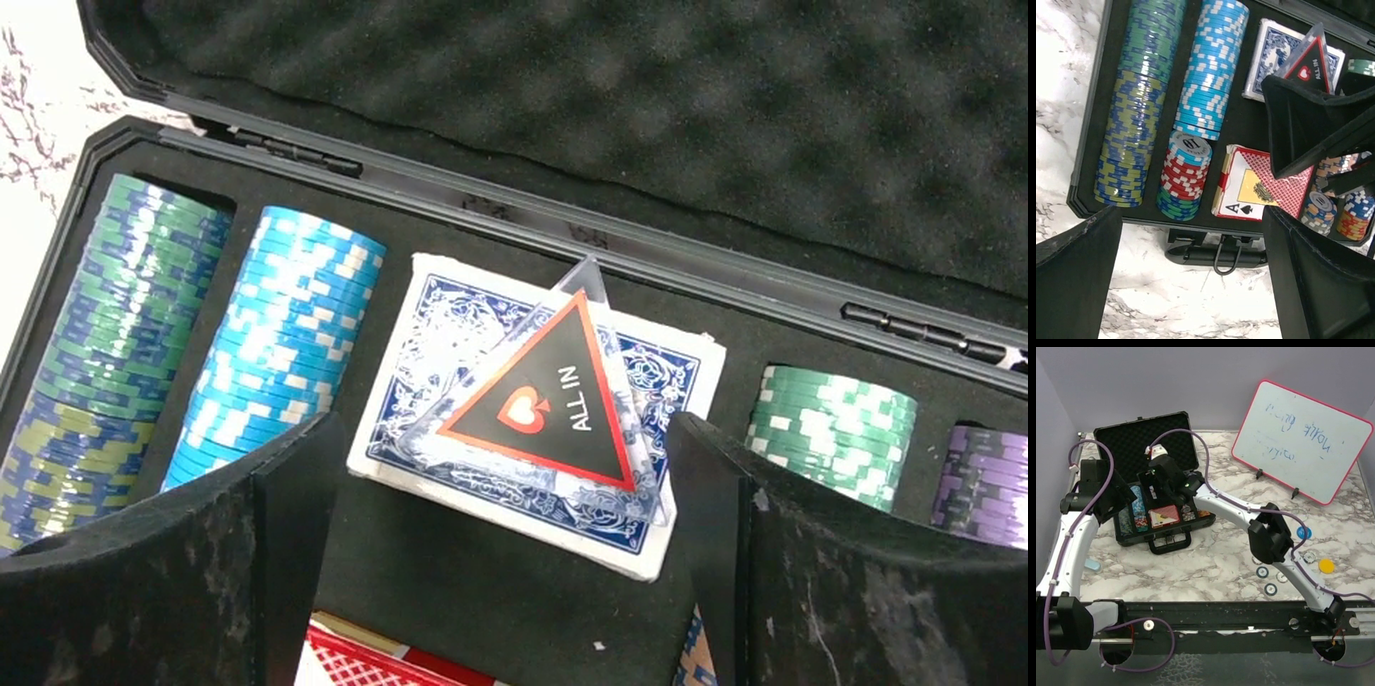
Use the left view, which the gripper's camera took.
> How far do I shift left or right to line up with the blue card deck at x=413, y=387?
3 cm to the left
> What's the remaining forward stroke to the blue card deck at x=413, y=387?
approx. 2 cm
